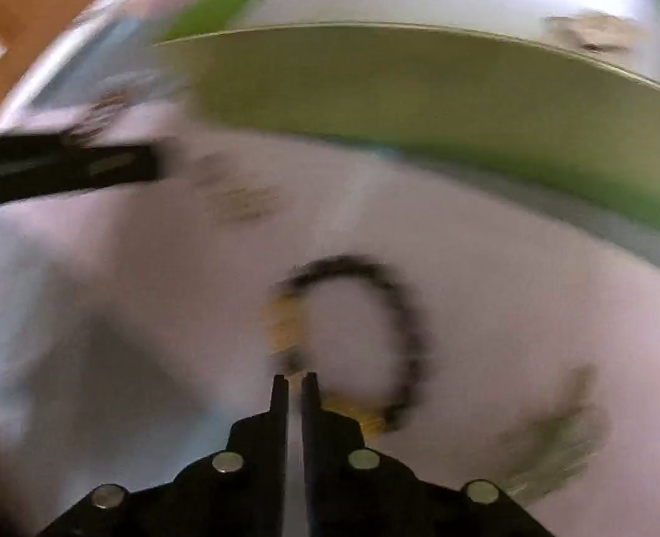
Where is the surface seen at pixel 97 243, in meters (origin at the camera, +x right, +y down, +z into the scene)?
(-0.149, -0.018, 0.215)

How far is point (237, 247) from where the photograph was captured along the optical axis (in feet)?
0.60

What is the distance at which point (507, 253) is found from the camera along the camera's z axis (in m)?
0.15

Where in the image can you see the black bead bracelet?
(379, 332)

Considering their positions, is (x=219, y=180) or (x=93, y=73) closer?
(x=219, y=180)

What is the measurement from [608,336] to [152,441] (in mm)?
204

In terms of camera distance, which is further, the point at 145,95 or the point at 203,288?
the point at 145,95

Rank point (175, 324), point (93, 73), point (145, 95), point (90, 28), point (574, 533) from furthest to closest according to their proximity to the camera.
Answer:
point (90, 28)
point (93, 73)
point (145, 95)
point (175, 324)
point (574, 533)

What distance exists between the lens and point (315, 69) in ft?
0.46

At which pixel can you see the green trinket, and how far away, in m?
(555,437), 0.113 m

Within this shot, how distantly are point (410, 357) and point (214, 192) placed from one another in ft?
0.44

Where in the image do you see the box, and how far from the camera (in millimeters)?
(455, 108), 131 millimeters

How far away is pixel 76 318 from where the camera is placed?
0.642ft

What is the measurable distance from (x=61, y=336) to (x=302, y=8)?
299 mm

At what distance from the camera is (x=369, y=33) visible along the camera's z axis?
0.370ft

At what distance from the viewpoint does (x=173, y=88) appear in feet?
0.86

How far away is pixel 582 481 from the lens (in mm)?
103

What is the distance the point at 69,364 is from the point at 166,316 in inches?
3.13

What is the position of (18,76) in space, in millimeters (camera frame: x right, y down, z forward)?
(-455, -301, 378)

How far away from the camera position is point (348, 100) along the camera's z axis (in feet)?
0.50
